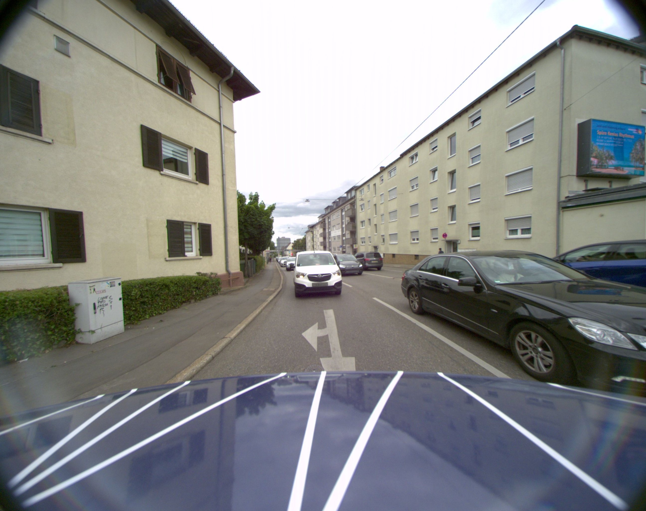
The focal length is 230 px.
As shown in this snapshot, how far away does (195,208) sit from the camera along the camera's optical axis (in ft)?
28.7

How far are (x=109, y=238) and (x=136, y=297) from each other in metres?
2.84

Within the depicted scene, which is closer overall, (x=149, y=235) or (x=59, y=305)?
(x=59, y=305)

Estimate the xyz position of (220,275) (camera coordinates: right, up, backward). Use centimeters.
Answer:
(-451, -78, -988)

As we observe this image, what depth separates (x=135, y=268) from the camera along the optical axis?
6.94m

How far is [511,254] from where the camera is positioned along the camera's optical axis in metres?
15.0

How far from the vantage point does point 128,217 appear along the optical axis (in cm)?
680

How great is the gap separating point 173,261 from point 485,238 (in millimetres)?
19397

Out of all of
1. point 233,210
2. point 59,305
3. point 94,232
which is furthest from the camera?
point 233,210

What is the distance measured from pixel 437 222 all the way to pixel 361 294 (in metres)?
16.4

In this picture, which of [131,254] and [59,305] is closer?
[59,305]

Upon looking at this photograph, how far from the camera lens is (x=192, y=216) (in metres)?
8.90

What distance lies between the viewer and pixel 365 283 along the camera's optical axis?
39.5 ft

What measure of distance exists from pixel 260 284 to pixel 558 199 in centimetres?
1720

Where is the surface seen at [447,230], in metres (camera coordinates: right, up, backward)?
(11.07, 2.48, -20.38)

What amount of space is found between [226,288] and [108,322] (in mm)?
5969

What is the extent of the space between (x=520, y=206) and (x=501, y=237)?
7.32ft

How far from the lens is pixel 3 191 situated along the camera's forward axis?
187 inches

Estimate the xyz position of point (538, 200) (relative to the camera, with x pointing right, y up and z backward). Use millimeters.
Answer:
(12586, 3357, -13301)

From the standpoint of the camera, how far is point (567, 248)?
39.8ft

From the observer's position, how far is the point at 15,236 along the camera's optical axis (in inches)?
199

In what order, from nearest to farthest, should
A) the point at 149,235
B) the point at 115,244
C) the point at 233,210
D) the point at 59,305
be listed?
the point at 59,305 < the point at 115,244 < the point at 149,235 < the point at 233,210

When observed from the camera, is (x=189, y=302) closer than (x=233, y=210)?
Yes
